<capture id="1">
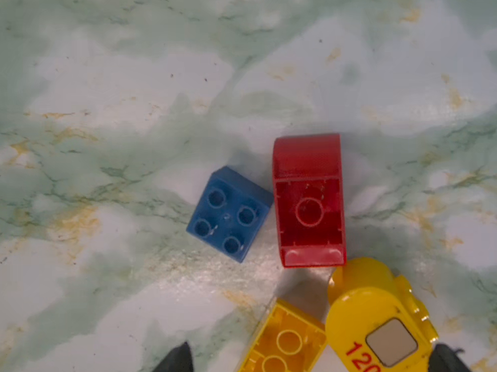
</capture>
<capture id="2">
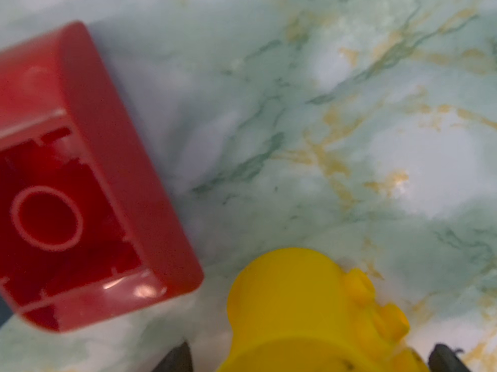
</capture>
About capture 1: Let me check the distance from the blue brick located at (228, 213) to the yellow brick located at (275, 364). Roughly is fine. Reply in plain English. Roughly 3 inches.
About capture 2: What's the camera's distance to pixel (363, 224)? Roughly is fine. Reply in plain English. Its depth is about 4 inches.
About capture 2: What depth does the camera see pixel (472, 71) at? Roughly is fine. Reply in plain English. That's 3 inches.
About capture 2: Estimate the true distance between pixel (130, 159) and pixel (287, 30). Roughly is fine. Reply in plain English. About 2 inches apart.
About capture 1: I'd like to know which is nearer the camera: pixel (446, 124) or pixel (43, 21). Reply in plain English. Pixel (446, 124).
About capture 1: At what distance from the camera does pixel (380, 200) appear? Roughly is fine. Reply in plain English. 7 inches or so.
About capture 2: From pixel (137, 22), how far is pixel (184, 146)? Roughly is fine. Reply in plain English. I'd say 1 inch.
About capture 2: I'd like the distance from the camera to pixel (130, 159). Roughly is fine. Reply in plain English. Around 3 inches.
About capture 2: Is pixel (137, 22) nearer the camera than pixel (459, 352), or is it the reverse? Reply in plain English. Pixel (137, 22) is nearer.
